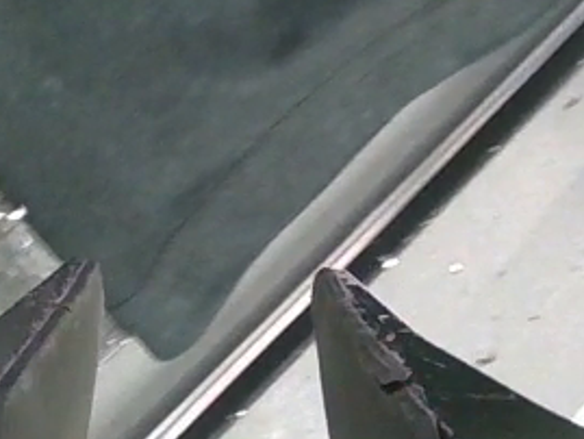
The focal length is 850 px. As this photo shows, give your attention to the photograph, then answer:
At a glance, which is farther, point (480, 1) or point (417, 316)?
point (417, 316)

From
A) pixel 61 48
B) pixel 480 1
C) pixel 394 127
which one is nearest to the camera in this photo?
pixel 61 48

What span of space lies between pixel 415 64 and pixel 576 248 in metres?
0.12

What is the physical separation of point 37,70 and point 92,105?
15mm

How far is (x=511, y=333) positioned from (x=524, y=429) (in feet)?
0.72

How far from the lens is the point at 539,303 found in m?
0.30

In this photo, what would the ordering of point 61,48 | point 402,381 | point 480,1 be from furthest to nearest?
point 480,1 > point 61,48 > point 402,381

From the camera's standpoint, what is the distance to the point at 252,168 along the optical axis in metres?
0.22

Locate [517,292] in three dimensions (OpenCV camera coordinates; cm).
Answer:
(7.5, 2.4, 29.2)

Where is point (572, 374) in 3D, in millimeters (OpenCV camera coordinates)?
(102, 56, 321)

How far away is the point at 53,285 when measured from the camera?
13.0 centimetres

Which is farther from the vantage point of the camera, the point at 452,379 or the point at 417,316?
the point at 417,316

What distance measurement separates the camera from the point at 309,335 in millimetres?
248

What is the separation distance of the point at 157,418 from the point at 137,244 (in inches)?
2.08

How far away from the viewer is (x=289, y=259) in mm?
243

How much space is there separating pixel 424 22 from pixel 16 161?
0.10 meters

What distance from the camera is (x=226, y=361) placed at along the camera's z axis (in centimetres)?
23.8

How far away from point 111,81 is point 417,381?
120 mm

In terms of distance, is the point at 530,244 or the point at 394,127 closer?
the point at 394,127

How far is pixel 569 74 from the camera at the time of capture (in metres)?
0.28

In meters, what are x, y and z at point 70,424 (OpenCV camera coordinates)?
(-0.032, 0.030, 0.122)

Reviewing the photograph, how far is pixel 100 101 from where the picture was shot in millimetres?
190

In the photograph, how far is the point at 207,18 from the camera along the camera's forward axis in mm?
198
